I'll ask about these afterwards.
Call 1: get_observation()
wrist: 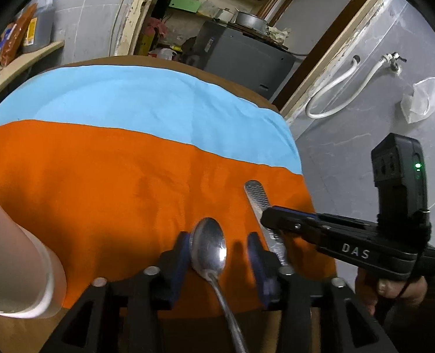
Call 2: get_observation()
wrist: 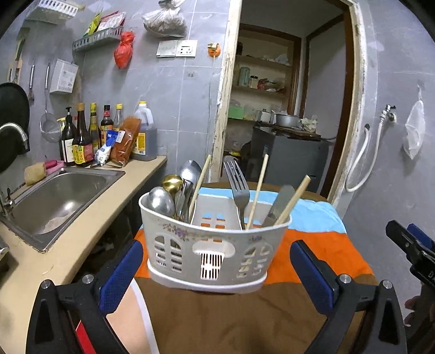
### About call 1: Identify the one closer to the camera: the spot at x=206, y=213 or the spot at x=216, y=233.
The spot at x=216, y=233

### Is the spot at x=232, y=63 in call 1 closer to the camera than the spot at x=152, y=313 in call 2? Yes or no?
No

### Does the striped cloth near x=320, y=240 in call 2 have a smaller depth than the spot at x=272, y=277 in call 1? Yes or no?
No

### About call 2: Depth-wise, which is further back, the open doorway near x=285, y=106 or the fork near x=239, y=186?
The open doorway

